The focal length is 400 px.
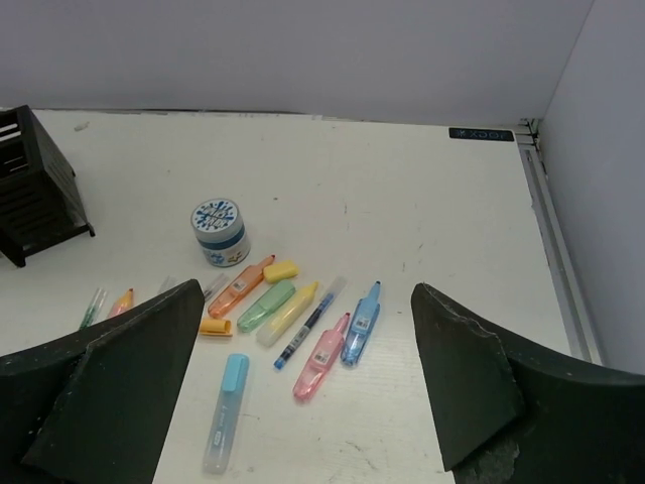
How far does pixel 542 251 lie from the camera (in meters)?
0.528

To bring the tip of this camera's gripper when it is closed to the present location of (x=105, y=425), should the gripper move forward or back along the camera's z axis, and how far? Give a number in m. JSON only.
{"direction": "back", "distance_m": 0.065}

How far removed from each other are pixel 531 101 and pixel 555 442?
2.538 feet

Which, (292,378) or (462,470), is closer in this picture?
(462,470)

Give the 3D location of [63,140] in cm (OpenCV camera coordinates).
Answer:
(-50.2, -20.9, 75.8)

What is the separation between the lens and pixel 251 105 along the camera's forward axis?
2.626 ft

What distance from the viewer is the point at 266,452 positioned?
39.2cm

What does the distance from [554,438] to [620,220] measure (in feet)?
1.698

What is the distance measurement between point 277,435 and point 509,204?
0.451 metres

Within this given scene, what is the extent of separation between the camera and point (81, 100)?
0.851 meters

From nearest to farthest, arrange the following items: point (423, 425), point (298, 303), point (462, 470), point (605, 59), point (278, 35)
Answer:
point (462, 470) < point (423, 425) < point (298, 303) < point (605, 59) < point (278, 35)

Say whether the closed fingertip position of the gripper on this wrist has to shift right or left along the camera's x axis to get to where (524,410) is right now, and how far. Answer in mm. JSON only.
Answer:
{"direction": "right", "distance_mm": 43}

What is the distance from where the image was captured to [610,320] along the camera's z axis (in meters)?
0.464

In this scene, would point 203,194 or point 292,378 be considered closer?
point 292,378

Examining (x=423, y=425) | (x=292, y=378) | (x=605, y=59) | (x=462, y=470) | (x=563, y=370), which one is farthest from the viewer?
(x=605, y=59)

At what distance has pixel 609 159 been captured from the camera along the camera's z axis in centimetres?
49.9

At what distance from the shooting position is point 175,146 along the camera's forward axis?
28.48 inches

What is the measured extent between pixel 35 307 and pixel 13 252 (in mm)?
95

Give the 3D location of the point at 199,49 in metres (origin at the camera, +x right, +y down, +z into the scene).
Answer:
(-0.229, -0.367, 0.725)

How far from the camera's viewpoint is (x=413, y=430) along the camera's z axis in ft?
1.305

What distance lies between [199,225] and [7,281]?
299 millimetres

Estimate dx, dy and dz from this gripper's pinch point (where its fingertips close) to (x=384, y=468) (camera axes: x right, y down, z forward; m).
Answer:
(0.066, 0.196, 0.228)

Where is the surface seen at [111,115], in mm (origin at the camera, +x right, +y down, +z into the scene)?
(-433, -272, 802)

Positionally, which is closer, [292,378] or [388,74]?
[292,378]

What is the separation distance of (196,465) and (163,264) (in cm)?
26.9

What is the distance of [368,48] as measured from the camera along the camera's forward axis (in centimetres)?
67.3

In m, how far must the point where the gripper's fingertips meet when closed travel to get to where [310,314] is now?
0.345
